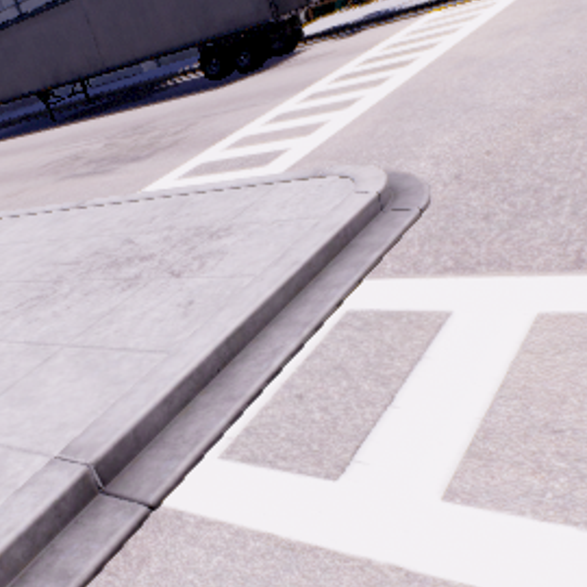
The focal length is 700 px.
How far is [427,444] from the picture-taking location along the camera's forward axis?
3872 mm

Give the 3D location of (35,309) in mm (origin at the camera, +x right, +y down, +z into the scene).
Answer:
(-2638, 176, 6802)

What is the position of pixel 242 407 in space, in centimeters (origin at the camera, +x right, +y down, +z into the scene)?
(-36, 77, 459)

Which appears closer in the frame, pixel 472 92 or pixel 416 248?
pixel 416 248

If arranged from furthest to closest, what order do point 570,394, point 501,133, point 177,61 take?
point 177,61, point 501,133, point 570,394

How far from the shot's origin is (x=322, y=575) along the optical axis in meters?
3.18

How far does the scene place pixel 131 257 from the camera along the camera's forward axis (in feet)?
24.6

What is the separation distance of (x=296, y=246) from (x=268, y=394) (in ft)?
6.42

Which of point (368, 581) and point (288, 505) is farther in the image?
point (288, 505)

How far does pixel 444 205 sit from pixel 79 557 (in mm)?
4961

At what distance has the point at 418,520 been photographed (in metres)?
3.37

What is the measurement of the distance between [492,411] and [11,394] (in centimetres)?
348

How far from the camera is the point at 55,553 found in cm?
362

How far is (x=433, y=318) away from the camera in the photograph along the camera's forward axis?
5131 mm

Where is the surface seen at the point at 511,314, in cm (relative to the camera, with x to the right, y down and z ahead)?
(143, 16, 492)

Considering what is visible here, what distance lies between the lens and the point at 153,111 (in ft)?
68.6

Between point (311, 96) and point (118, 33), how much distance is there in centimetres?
1238

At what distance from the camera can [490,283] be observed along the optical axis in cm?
540

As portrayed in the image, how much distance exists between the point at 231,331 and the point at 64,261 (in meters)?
3.78

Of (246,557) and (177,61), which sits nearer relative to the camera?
(246,557)

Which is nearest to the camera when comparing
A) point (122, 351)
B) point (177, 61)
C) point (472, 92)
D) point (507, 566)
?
point (507, 566)

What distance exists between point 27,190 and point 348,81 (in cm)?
736

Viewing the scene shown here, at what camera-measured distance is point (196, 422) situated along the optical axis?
4497 millimetres
